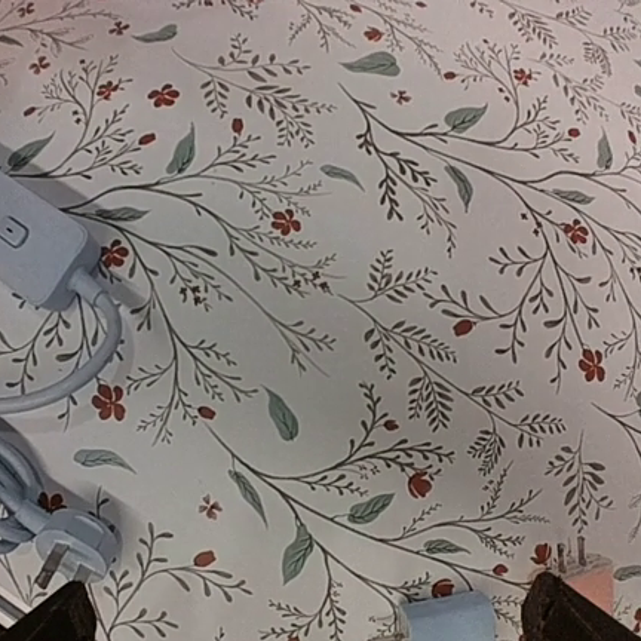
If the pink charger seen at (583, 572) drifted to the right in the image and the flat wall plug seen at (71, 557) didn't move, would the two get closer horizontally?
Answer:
No.
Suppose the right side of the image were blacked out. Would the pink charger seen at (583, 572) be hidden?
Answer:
Yes.
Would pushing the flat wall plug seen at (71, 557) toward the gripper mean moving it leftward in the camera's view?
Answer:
No.
